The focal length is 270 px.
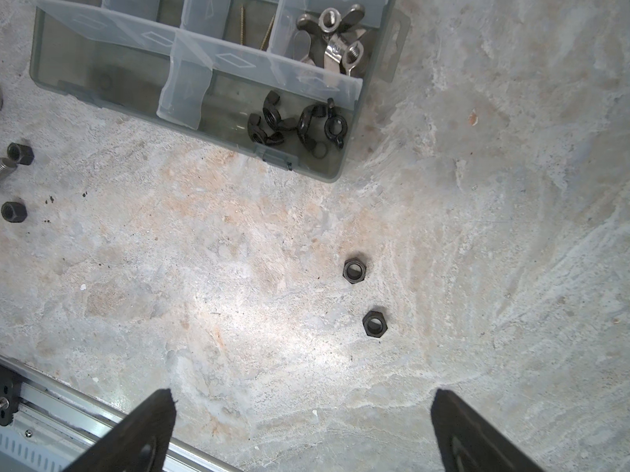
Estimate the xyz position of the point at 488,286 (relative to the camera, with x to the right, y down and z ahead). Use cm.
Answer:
(15.6, 4.4, 24.6)

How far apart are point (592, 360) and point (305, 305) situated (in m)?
0.257

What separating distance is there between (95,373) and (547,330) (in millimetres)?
493

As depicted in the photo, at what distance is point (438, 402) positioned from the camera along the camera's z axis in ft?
0.289

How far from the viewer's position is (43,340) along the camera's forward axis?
1.032 feet

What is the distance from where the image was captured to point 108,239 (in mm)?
294

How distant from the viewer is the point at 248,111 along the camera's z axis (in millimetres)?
263

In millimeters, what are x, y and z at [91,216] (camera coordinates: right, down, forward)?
(-259, -21, 295)

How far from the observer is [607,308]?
0.772 feet

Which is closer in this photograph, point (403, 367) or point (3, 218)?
point (403, 367)

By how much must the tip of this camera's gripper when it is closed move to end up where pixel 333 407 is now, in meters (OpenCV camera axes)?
(0.025, 0.113, 0.181)

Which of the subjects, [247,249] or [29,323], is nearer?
[247,249]

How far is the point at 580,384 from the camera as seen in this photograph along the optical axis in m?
0.241

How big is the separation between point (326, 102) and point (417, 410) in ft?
0.952

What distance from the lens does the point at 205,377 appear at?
0.946ft

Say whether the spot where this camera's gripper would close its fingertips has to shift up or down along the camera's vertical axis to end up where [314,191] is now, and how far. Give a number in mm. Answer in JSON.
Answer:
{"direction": "up", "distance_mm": 96}

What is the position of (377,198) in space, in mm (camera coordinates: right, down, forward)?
(58, -31, 254)

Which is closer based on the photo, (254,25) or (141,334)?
(254,25)

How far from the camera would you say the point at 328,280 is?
0.868 ft

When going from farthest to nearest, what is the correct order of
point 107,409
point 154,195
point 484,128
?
point 107,409 → point 154,195 → point 484,128

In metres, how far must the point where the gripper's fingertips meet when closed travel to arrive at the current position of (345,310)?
0.178

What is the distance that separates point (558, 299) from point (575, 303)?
13mm

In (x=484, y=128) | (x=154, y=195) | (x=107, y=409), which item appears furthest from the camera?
(x=107, y=409)

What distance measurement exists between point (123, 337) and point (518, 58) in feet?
1.542

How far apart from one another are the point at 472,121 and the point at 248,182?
209 mm

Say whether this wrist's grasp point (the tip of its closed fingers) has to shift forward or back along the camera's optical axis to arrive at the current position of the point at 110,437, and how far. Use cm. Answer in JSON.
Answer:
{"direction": "back", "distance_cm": 2.6}

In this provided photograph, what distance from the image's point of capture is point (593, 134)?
9.09 inches
